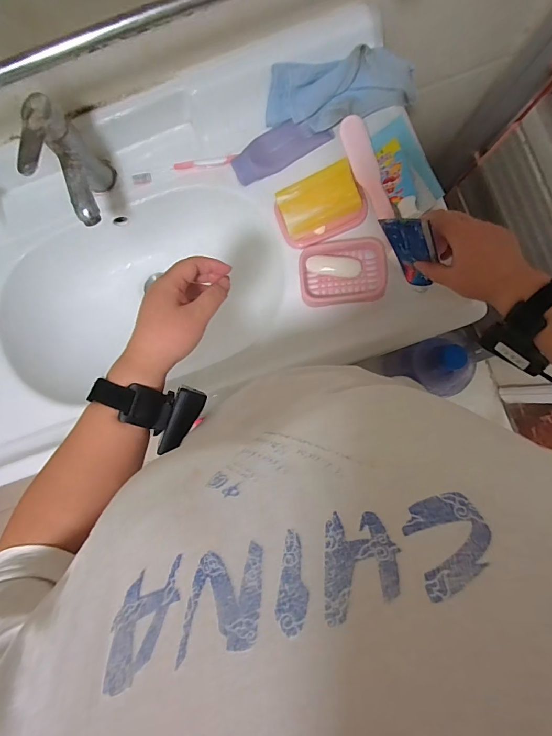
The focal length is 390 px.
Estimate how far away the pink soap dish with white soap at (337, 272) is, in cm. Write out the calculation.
Edges: (299, 272), (388, 272)
True span: about 13.2 cm
Apparent span = 388 - 299 = 89 px
Distance = focal length * true span / apparent span = 390 * 13.2 / 89 = 57.8 cm
